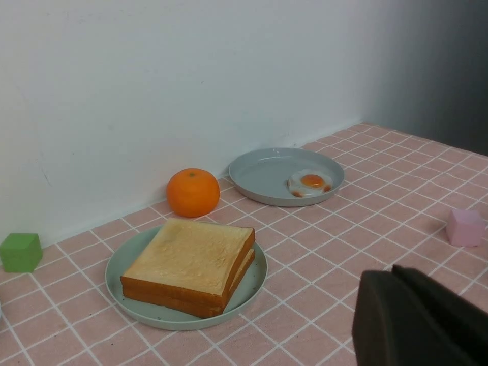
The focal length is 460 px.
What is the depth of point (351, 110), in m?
0.959
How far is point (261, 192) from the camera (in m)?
0.721
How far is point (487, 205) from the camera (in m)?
0.676
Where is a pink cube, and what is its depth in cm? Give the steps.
Location: (464, 229)
Endpoints: (464, 246), (466, 210)
Size in pixels = sqrt((466 - 464)**2 + (246 - 210)**2) = 36 px
Real size ~ 4.5 cm
Depth = focal length * real size / size in pixels = 460 * 4.5 / 36 = 57.5 cm
